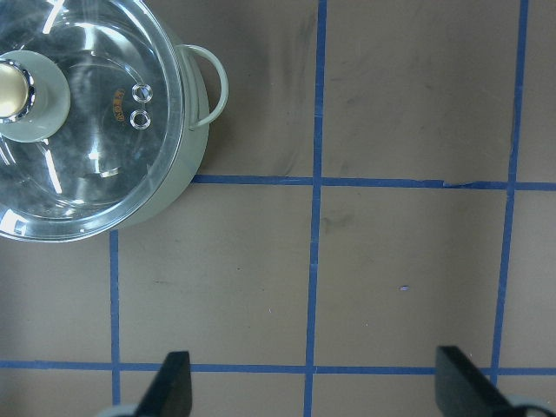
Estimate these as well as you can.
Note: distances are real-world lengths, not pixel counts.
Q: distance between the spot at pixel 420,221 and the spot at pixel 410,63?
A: about 7.3 inches
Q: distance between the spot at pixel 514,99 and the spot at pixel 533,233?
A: about 6.5 inches
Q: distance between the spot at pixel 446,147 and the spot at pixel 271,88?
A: about 8.6 inches
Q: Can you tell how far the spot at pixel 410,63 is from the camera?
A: about 18.4 inches
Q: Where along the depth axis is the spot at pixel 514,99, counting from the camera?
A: about 18.6 inches
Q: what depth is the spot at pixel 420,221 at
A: about 19.2 inches
